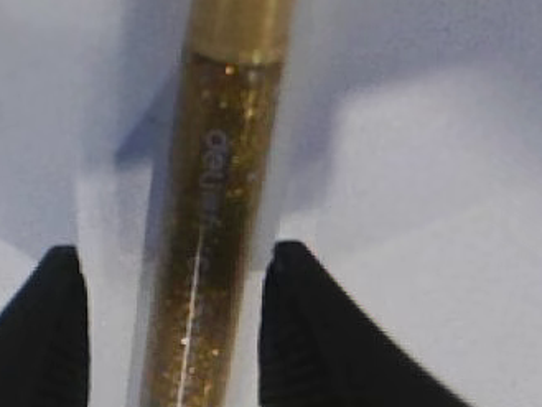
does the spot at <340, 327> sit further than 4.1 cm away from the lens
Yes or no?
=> yes
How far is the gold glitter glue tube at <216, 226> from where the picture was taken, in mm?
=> approx. 121 mm
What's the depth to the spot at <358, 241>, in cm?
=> approx. 13.6 cm
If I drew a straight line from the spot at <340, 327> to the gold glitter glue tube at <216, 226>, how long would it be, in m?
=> approx. 0.032 m
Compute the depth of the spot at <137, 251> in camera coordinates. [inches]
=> approx. 5.3 in
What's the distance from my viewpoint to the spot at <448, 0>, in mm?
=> approx. 115 mm
